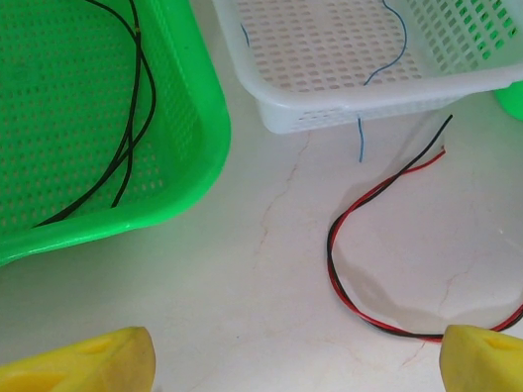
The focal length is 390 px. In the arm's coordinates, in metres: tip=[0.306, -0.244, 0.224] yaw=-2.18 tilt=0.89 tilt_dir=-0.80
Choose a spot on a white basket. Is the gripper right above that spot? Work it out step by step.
White basket: pixel (308, 29)
Spot straight below the gripper: (233, 364)
Gap right in the image ≈ 0.059 m
Gap up in the image ≈ 0.317 m
Image right, in the arm's axes = (cos(yaw), sin(yaw)) = (cos(-2.18), sin(-2.18)) = (-0.572, -0.820)
Image up, in the arm's axes = (-sin(yaw), cos(yaw)) = (0.820, -0.572)
Move = gap right * image right + gap up * image up = 0.059 * (-0.572, -0.820) + 0.317 * (0.820, -0.572) = (0.226, -0.230) m
Goal = tip + move = (0.306, -0.244) + (0.226, -0.230) = (0.532, -0.474) m
Distance to move = sqrt(0.226^2 + (-0.230)^2) = 0.322 m
Lined up (within 0.02 m)? 0.322 >= 0.02, so no
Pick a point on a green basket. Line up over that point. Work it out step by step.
Green basket: pixel (53, 57)
Spot straight below the gripper: (233, 364)
Gap right in the image ≈ -0.167 m
Gap up in the image ≈ 0.243 m
Image right, in the arm's axes = (cos(yaw), sin(yaw)) = (cos(-2.18), sin(-2.18)) = (-0.572, -0.820)
Image up, in the arm's axes = (-sin(yaw), cos(yaw)) = (0.820, -0.572)
Move = gap right * image right + gap up * image up = -0.167 * (-0.572, -0.820) + 0.243 * (0.820, -0.572) = (0.295, -0.002) m
Goal = tip + move = (0.306, -0.244) + (0.295, -0.002) = (0.601, -0.246) m
Distance to move = sqrt(0.295^2 + (-0.002)^2) = 0.295 m
Lined up before the move (within 0.02 m)? 0.295 >= 0.02, so no
